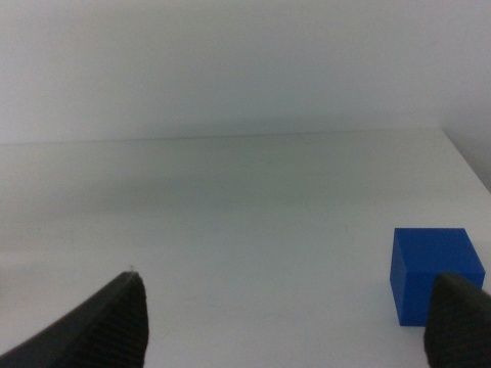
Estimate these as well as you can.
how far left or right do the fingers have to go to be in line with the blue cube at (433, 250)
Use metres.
0.114 metres right

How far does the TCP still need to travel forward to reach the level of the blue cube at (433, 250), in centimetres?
19.2 centimetres

